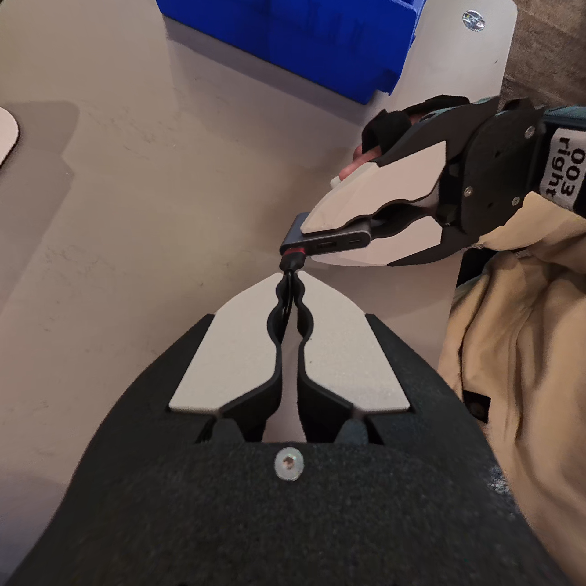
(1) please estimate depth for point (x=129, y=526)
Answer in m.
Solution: 0.041 meters.
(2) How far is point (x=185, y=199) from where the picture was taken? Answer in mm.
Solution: 259 millimeters.
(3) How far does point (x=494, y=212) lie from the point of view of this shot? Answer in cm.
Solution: 16.5 centimeters.
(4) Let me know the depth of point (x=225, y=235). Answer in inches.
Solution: 10.2 inches.
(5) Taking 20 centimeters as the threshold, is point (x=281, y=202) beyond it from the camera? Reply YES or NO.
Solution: YES.
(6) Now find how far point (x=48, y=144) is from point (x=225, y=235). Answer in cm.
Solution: 19.7 centimeters.
